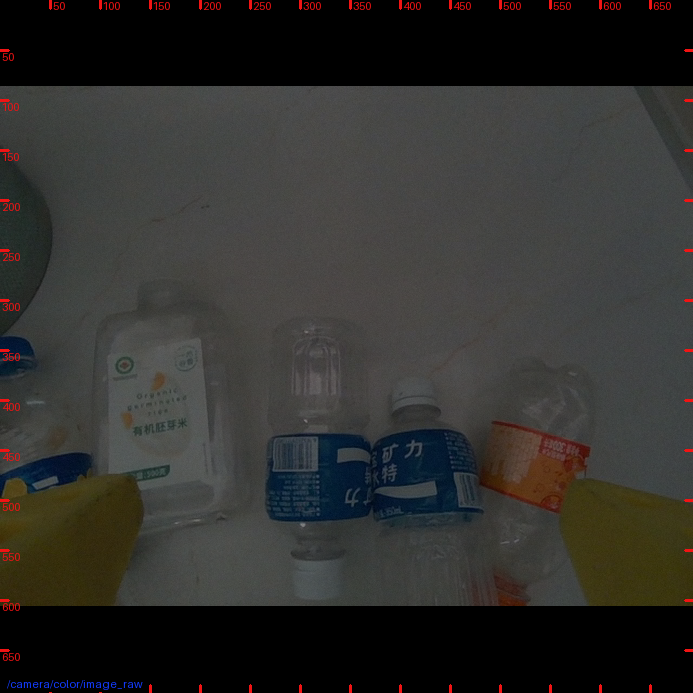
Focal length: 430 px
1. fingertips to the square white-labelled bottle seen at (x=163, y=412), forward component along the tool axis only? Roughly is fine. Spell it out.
fourteen centimetres
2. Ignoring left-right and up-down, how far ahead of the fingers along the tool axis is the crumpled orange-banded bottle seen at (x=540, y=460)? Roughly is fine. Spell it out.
twelve centimetres
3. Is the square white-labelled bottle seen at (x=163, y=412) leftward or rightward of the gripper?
left
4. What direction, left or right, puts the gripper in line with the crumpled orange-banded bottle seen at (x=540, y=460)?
right
